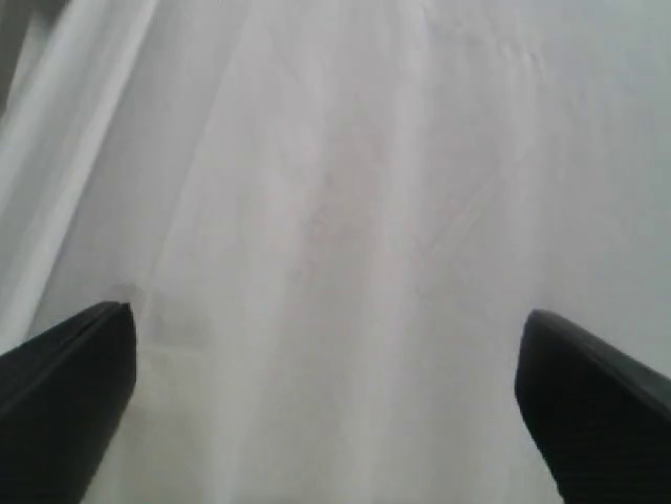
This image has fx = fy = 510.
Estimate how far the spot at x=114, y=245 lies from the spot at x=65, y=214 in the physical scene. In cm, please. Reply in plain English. Close to 5.8 cm.
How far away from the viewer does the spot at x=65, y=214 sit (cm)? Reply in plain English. Roughly 54.9 cm.
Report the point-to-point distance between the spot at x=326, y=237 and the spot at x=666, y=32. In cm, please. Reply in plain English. It's about 66.1 cm.
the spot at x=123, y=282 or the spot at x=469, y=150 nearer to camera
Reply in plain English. The spot at x=123, y=282 is nearer.
